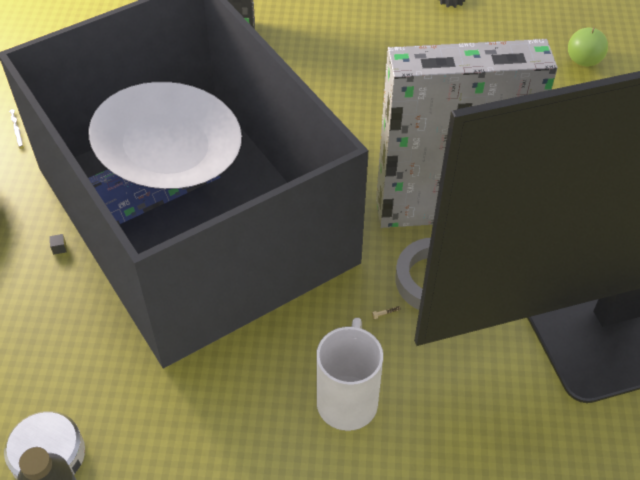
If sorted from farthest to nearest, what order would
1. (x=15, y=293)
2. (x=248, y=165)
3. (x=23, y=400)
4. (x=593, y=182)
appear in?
(x=248, y=165)
(x=15, y=293)
(x=23, y=400)
(x=593, y=182)

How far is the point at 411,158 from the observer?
44.98 inches

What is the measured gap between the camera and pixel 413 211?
122.7 cm

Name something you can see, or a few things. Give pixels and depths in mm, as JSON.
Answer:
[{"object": "mug", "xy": [348, 364], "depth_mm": 1078}, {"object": "can", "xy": [45, 435], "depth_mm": 1017}]

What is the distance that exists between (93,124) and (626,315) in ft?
2.378

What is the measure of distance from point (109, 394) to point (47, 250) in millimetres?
250

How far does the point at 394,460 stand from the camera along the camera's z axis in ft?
3.402

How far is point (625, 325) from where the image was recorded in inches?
44.88

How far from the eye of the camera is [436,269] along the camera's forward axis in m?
0.903

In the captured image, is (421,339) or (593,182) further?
(421,339)

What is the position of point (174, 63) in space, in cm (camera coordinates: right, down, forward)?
(-21.4, -25.9, 131.3)

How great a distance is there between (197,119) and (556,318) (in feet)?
1.783

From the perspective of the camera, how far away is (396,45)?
1.492m

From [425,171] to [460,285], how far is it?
0.865 feet

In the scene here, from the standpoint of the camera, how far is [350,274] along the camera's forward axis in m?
1.201

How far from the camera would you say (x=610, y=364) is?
3.624 feet

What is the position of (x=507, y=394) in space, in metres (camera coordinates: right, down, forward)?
(0.229, 0.188, 1.090)

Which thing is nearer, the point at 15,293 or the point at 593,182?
the point at 593,182
